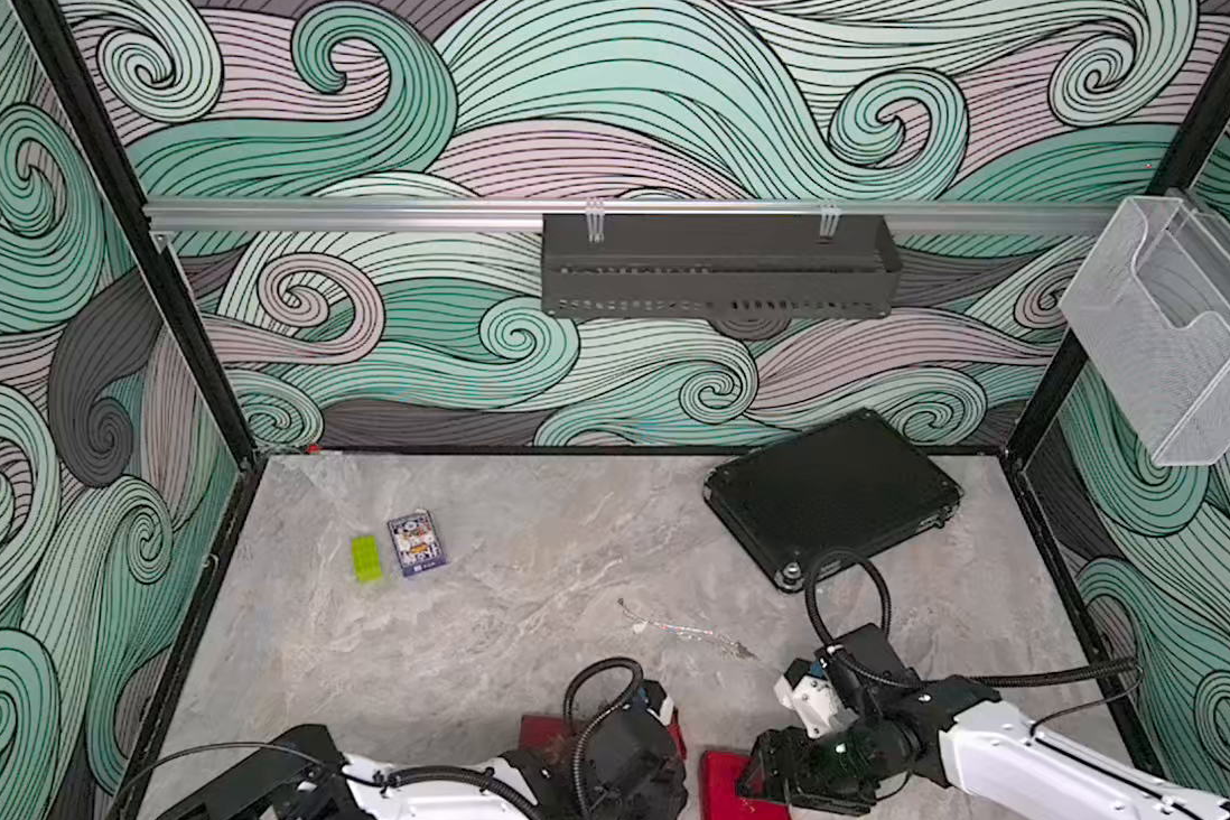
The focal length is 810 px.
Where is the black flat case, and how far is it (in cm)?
(809, 527), 108.4 cm
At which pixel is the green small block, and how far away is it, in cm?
(367, 561), 108.7 cm
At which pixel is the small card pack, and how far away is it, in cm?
(417, 542), 110.4 cm
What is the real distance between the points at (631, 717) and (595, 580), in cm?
40.7
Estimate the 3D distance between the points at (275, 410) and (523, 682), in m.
0.581
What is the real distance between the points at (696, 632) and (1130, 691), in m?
0.553
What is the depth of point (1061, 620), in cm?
105.3
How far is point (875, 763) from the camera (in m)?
0.714
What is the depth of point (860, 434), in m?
1.186
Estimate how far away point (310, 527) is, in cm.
114.6
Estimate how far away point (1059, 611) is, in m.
1.066
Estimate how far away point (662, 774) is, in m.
0.775
